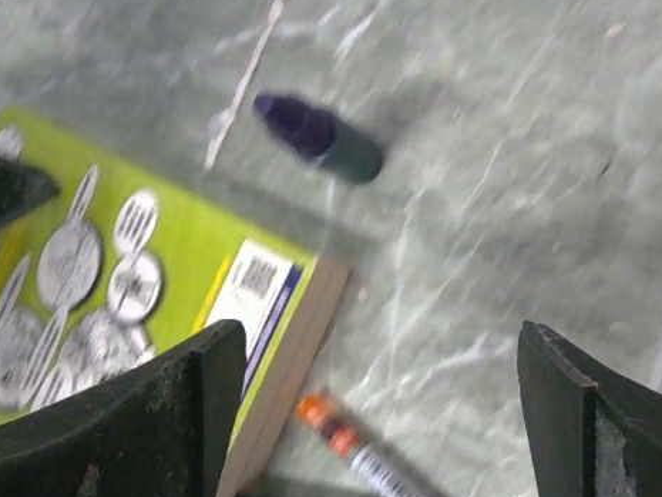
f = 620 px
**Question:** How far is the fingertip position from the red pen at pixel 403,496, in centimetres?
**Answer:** 7.9cm

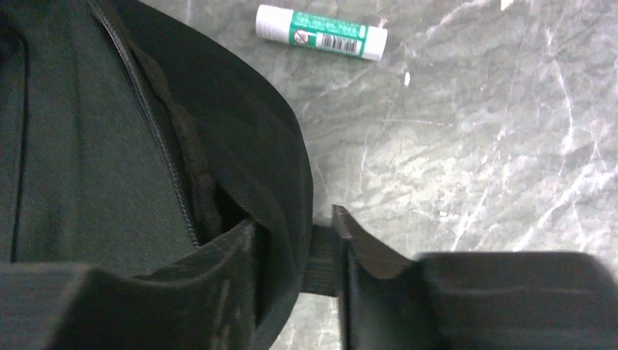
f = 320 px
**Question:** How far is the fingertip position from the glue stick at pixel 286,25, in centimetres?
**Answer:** 11.8cm

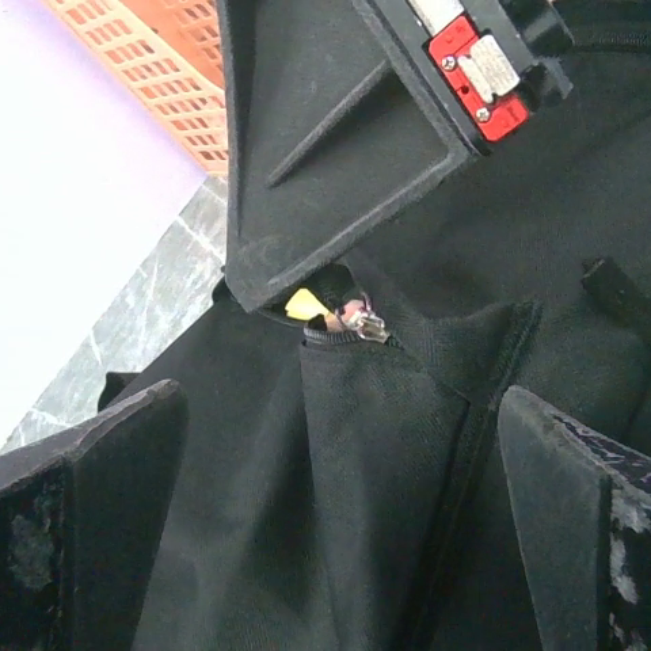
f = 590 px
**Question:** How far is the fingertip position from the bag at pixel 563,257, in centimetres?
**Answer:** 13.1cm

